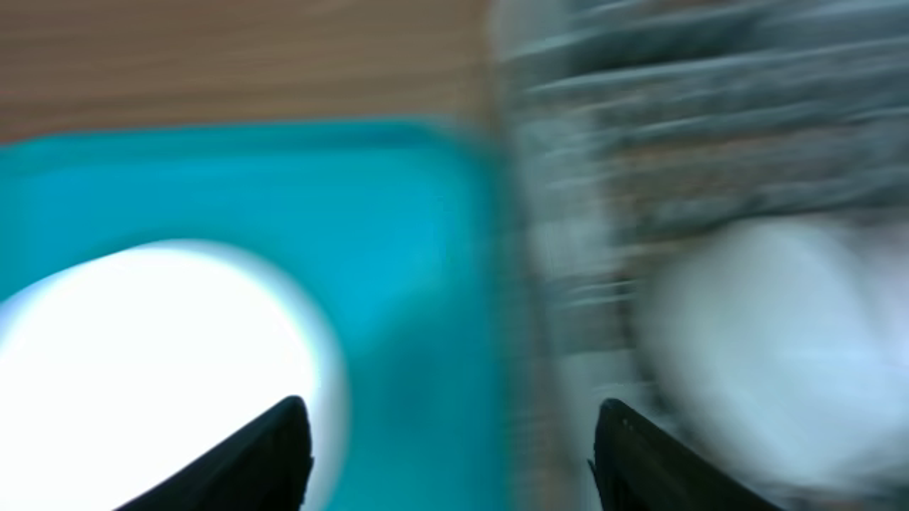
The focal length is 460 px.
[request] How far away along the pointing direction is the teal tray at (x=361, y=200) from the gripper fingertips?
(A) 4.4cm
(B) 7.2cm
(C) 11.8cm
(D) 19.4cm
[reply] (D)
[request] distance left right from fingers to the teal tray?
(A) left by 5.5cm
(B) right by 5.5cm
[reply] (A)
